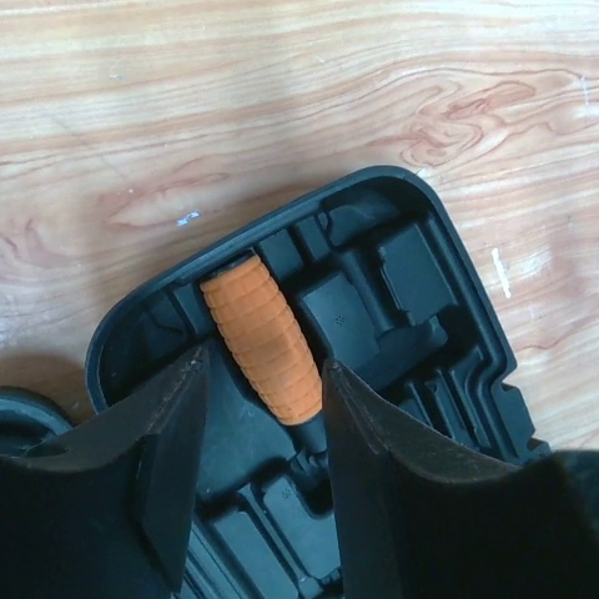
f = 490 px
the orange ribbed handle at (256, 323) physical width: 2.5 centimetres
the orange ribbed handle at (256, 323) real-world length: 6.1 centimetres
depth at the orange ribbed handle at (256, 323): 16.9 centimetres
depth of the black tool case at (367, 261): 19.0 centimetres
